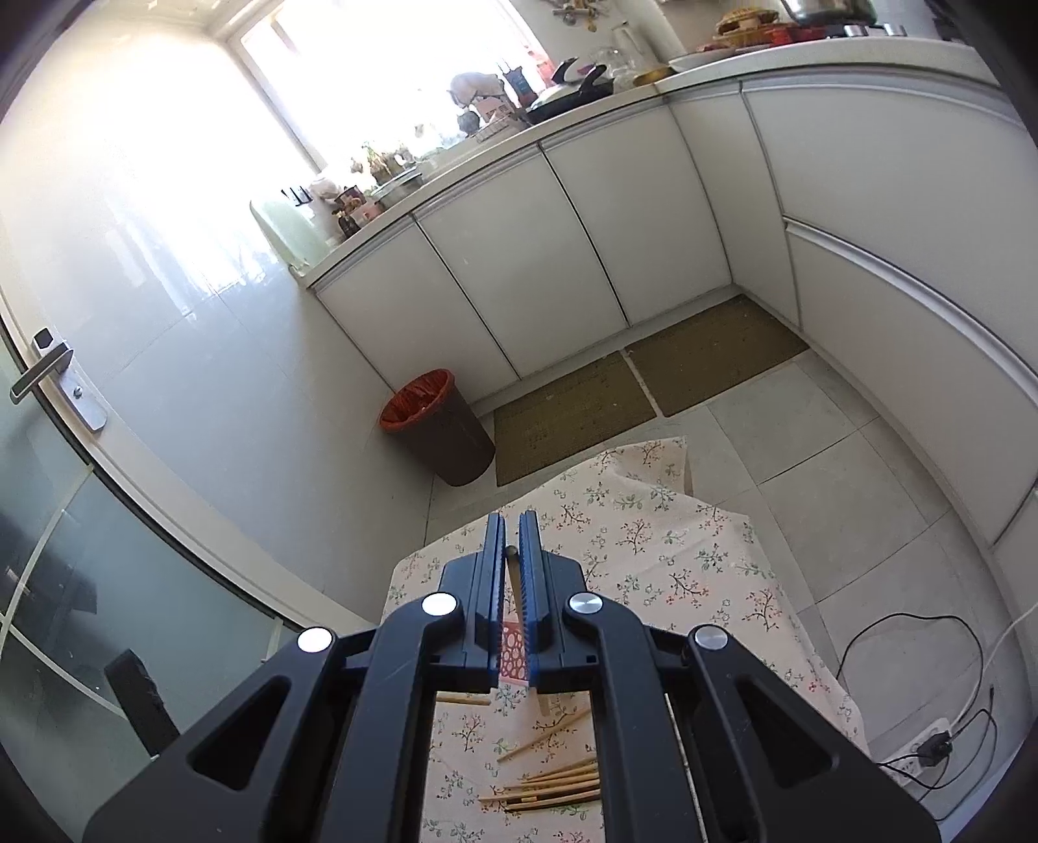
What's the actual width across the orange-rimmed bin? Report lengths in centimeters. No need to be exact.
22
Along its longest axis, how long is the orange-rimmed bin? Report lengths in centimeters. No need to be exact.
37
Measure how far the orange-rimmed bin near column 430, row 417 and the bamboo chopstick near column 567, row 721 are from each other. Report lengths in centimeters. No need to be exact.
84
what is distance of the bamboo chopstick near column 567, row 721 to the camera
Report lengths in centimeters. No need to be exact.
38
